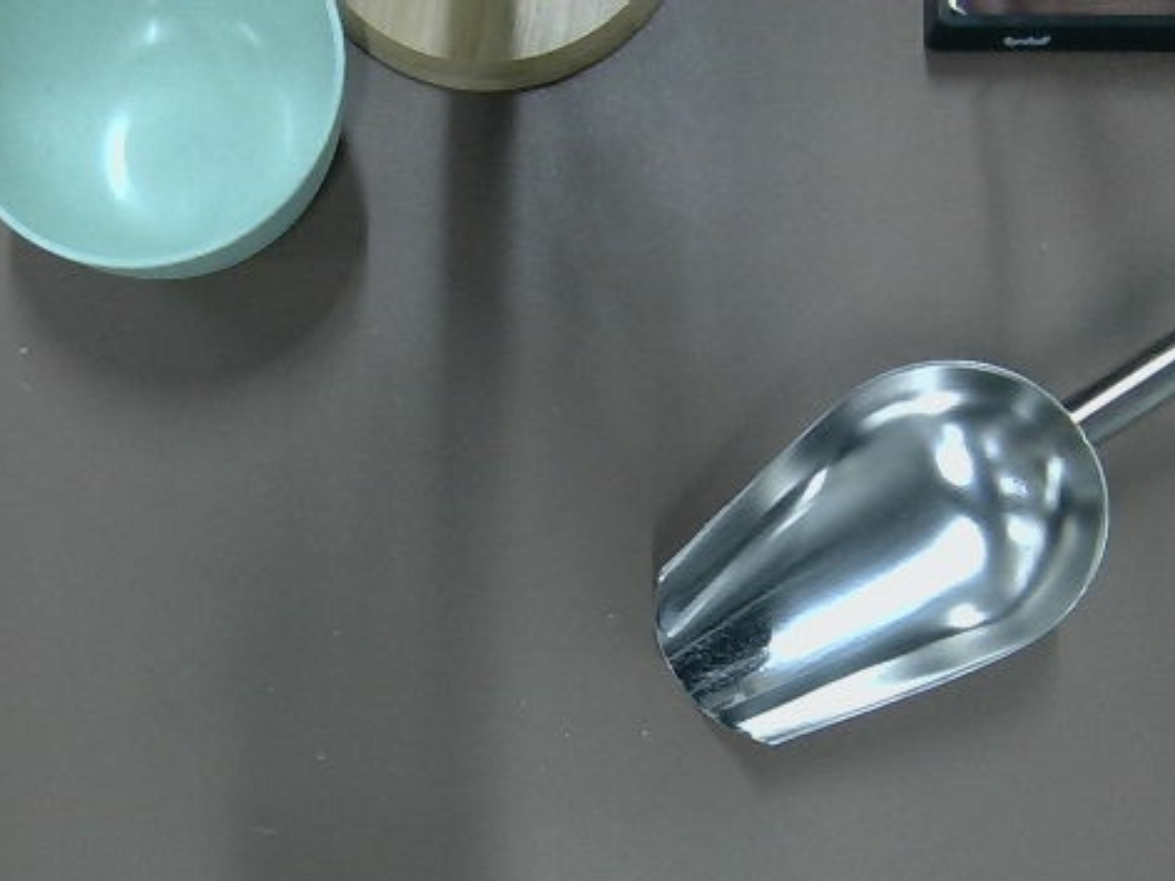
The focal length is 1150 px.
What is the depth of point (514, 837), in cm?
40.5
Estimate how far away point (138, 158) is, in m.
0.430
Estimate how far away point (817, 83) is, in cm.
42.5
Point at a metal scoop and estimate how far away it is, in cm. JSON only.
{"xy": [924, 533], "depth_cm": 38.2}
